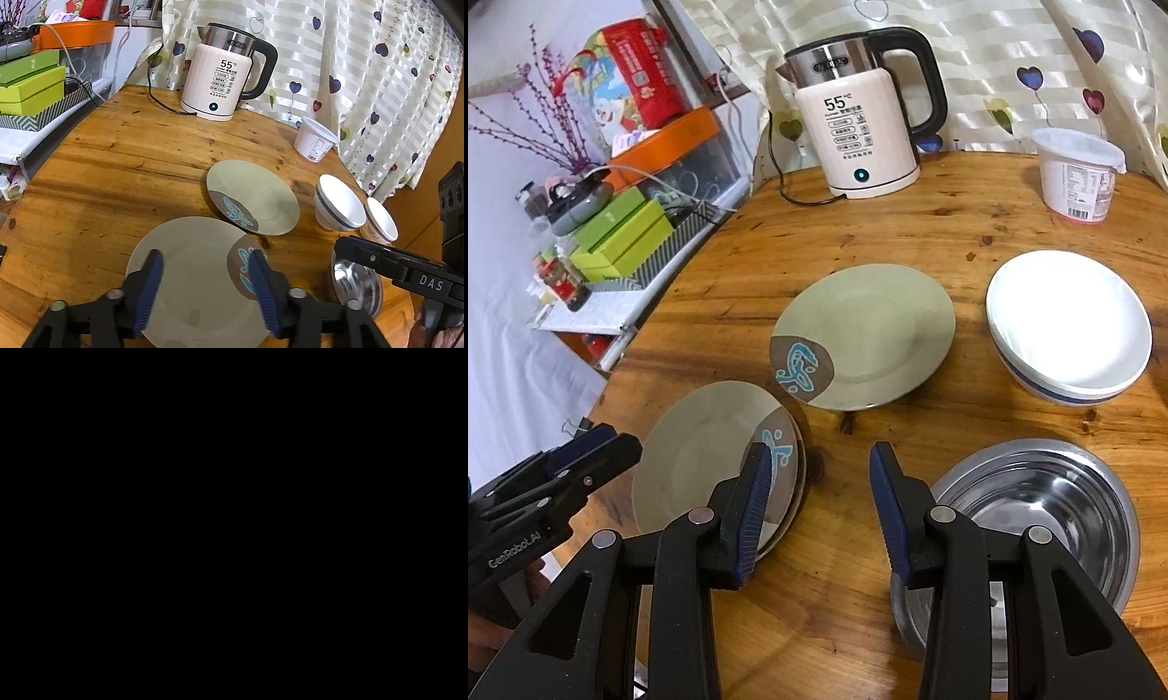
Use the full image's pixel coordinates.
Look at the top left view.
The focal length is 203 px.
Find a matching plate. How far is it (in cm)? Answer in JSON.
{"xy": [258, 196], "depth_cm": 30.2}
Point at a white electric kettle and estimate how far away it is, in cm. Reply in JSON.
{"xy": [225, 78], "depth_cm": 38.9}
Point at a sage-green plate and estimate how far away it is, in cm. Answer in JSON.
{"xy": [199, 298], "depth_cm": 18.0}
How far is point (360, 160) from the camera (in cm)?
79.3
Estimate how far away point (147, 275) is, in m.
0.090
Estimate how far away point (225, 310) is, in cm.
17.7
